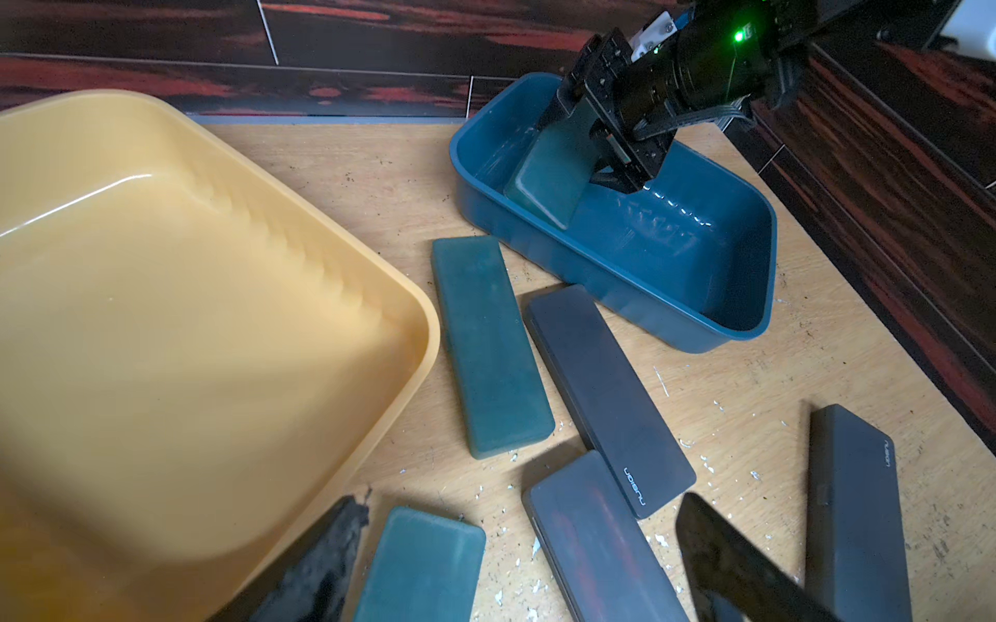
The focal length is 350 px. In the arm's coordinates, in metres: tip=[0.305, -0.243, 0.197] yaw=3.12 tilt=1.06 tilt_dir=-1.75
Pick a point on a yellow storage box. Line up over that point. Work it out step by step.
Yellow storage box: pixel (161, 323)
Going straight down, the gripper lands at: (446, 538)
Gap right in the image ≈ -0.224 m
Gap up in the image ≈ 0.130 m
Image right, in the arm's axes = (cos(yaw), sin(yaw)) = (cos(3.12), sin(3.12)) = (-1.000, 0.022)
Image up, in the arm's axes = (-sin(yaw), cos(yaw)) = (-0.022, -1.000)
Move = gap right * image right + gap up * image up = -0.224 * (-1.000, 0.022) + 0.130 * (-0.022, -1.000) = (0.221, -0.135) m
Target = tip + move = (0.305, -0.243) + (0.221, -0.135) = (0.526, -0.378) m
Length of the move = sqrt(0.221^2 + (-0.135)^2) = 0.259 m
Lined up before the move (within 0.02 m)? 0.259 >= 0.02, so no
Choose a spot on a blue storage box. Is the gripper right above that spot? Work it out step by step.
Blue storage box: pixel (716, 328)
Going straight down, the gripper lands at: (446, 538)
Gap right in the image ≈ 0.211 m
Gap up in the image ≈ 0.145 m
Image right, in the arm's axes = (cos(yaw), sin(yaw)) = (cos(3.12), sin(3.12)) = (-1.000, 0.022)
Image up, in the arm's axes = (-sin(yaw), cos(yaw)) = (-0.022, -1.000)
Move = gap right * image right + gap up * image up = 0.211 * (-1.000, 0.022) + 0.145 * (-0.022, -1.000) = (-0.214, -0.140) m
Target = tip + move = (0.305, -0.243) + (-0.214, -0.140) = (0.091, -0.383) m
Length of the move = sqrt((-0.214)^2 + (-0.140)^2) = 0.256 m
Lined up (within 0.02 m)? 0.256 >= 0.02, so no
